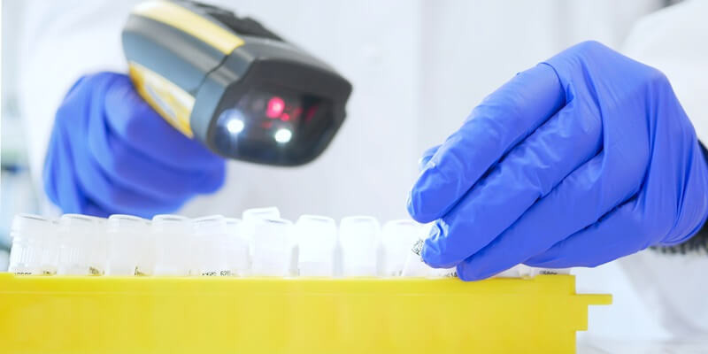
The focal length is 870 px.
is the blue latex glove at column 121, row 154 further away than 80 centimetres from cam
No.

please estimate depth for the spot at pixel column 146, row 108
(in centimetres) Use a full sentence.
In camera coordinates, the spot at pixel column 146, row 108 has a depth of 38.2 centimetres.

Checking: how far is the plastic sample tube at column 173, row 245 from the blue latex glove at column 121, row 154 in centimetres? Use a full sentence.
The Euclidean distance from the plastic sample tube at column 173, row 245 to the blue latex glove at column 121, row 154 measures 13.7 centimetres.

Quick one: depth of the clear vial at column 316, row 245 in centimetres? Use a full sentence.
Relative to the camera, the clear vial at column 316, row 245 sits at a depth of 27.3 centimetres.

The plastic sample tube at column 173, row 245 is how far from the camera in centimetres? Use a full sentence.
Measured from the camera, the plastic sample tube at column 173, row 245 is 26.4 centimetres away.

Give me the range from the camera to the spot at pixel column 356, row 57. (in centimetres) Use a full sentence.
The spot at pixel column 356, row 57 appears at a camera distance of 43.0 centimetres.

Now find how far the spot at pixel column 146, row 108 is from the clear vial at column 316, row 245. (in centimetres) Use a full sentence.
Between the clear vial at column 316, row 245 and the spot at pixel column 146, row 108, the distance is 14.4 centimetres.

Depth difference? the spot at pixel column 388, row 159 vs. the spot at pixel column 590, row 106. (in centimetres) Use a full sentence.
Compared with the spot at pixel column 590, row 106, the spot at pixel column 388, row 159 is farther from the lens by 16.5 centimetres.

